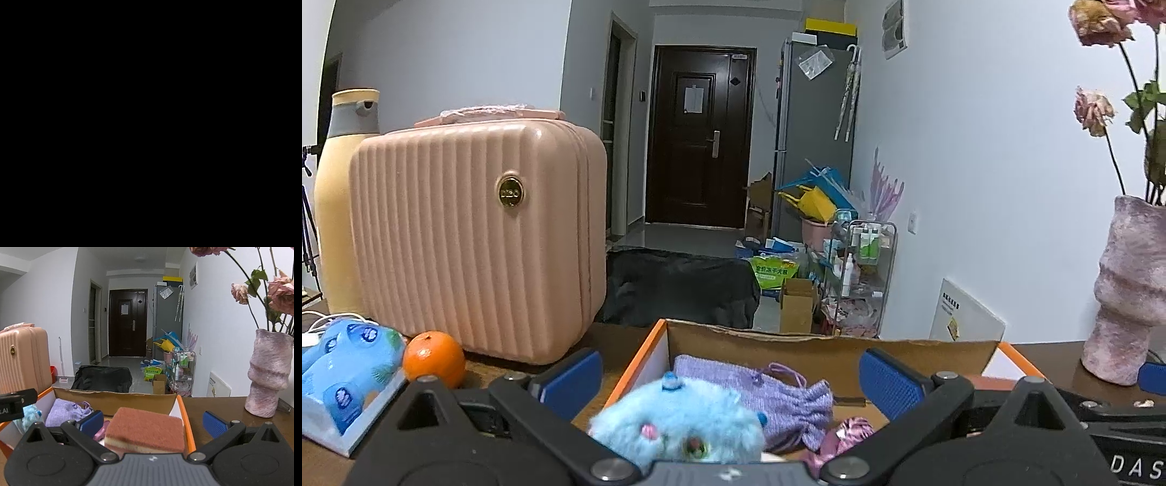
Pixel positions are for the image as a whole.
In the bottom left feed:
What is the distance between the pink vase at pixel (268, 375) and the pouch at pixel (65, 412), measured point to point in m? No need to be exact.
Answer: Approx. 0.5 meters
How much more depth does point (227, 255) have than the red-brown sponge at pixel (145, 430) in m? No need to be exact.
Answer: Approx. 0.6 meters
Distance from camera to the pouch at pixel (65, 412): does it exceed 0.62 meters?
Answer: No
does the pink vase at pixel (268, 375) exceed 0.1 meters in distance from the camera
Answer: Yes
